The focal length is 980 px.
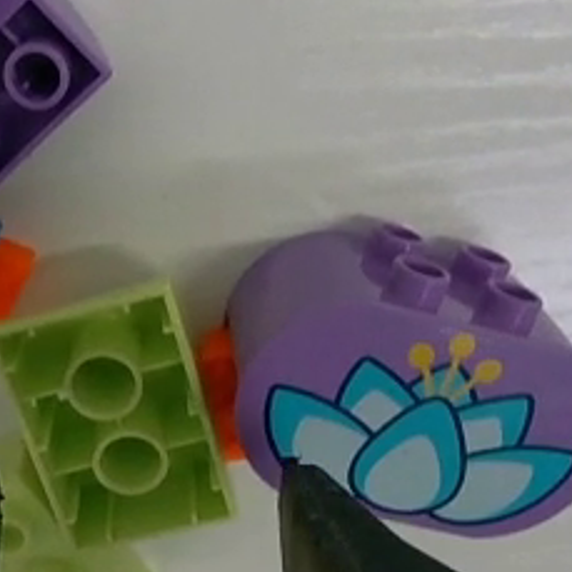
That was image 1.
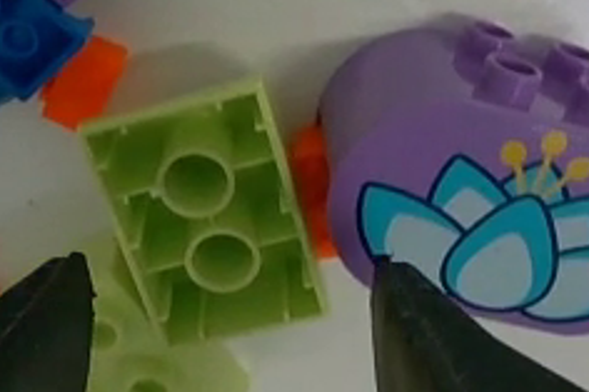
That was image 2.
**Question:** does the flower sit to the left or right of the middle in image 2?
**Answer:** Right

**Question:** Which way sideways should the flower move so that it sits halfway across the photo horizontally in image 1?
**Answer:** Left

